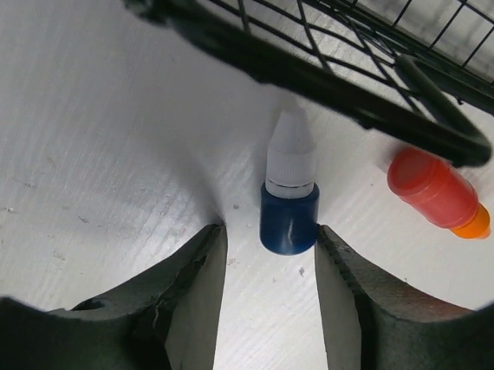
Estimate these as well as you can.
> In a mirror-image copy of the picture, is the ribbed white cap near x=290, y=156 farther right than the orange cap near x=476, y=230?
yes
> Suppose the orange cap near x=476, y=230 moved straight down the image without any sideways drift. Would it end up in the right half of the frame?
yes
